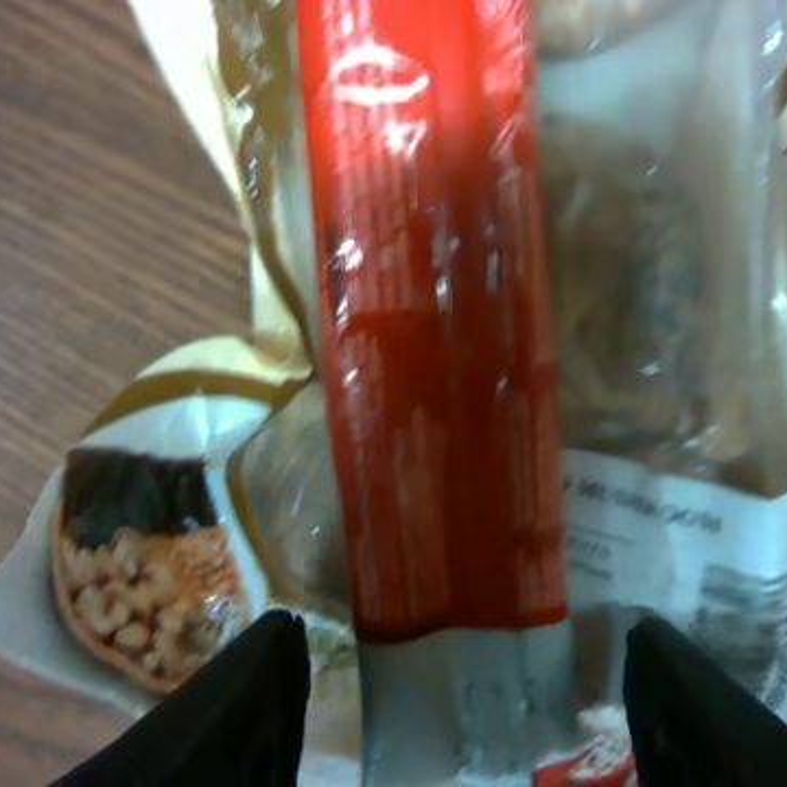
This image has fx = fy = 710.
Query: Estimate the straight-line distance from the gripper tips to the glossy red wrapper strip near (418, 66). Measure in millimetres.
Result: 75 millimetres, roughly.
